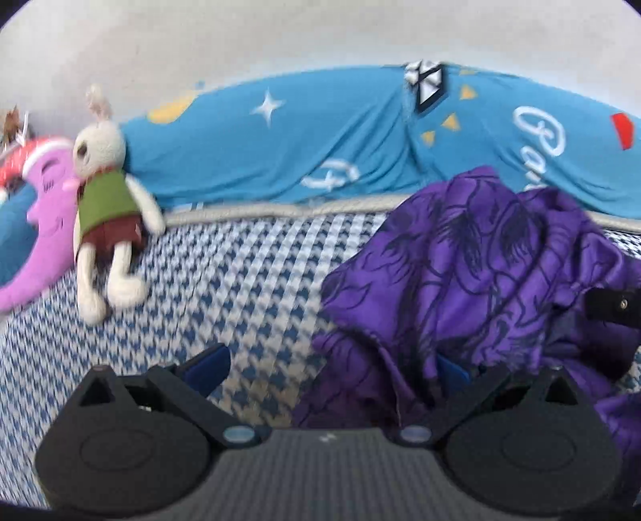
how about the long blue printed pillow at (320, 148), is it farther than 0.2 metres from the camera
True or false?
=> True.
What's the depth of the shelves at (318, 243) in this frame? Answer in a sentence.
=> I don't see the shelves anywhere in the frame.
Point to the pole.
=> No pole in view, so I can't say.
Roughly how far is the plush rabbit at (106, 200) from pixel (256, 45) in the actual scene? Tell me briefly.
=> Roughly 0.324 metres in a straight line.
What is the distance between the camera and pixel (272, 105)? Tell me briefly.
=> About 0.335 metres.
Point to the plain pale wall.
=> (280, 36)
